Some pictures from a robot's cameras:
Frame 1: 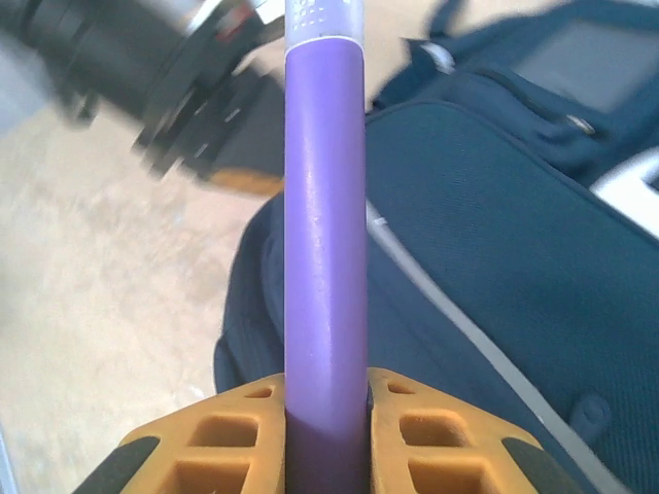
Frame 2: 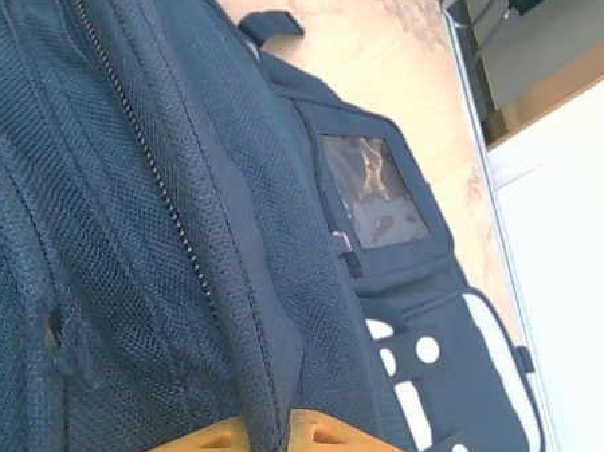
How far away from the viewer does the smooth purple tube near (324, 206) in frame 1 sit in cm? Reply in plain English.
The camera is 6.8 cm from the smooth purple tube near (324, 206) in frame 1.
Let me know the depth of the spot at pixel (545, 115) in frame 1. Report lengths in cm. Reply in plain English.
Around 27.2 cm.
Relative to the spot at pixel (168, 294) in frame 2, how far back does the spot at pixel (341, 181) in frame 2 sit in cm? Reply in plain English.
Something like 24.9 cm.
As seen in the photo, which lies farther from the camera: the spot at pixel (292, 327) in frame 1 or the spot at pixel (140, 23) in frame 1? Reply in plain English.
The spot at pixel (140, 23) in frame 1 is further.
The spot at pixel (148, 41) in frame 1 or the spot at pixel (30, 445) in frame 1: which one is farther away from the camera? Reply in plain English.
Probably the spot at pixel (30, 445) in frame 1.
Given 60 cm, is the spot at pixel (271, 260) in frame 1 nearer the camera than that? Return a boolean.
true
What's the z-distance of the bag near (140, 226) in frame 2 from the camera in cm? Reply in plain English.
The depth is 8.7 cm.
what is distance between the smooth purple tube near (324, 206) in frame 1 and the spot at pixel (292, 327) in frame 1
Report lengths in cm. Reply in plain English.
It comes to 2.2 cm.
